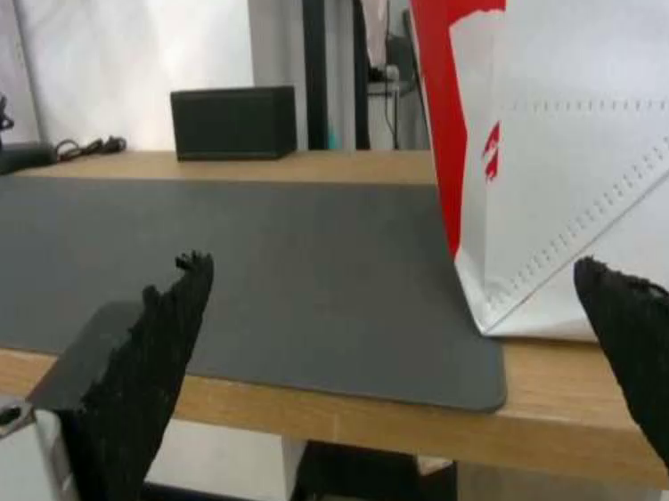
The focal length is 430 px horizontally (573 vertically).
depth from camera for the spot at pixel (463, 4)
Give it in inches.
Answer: The z-distance from the camera to the spot at pixel (463, 4) is 8.7 inches.
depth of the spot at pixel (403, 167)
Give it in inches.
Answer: The spot at pixel (403, 167) appears at a camera distance of 27.4 inches.
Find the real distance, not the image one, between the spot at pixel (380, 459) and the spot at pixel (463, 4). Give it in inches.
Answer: Measured point to point, the spot at pixel (380, 459) and the spot at pixel (463, 4) are 47.6 inches apart.
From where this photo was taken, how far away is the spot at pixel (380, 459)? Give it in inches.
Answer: The spot at pixel (380, 459) lies at roughly 50.5 inches from the camera.
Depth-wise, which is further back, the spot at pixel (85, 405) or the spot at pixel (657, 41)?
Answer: Of the spot at pixel (85, 405) and the spot at pixel (657, 41), the camera is farther from the spot at pixel (657, 41).
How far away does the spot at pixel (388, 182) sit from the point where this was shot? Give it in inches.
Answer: From where the picture was taken, the spot at pixel (388, 182) is about 24.0 inches away.
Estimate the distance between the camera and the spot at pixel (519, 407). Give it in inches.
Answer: In camera coordinates, the spot at pixel (519, 407) has a depth of 7.9 inches.
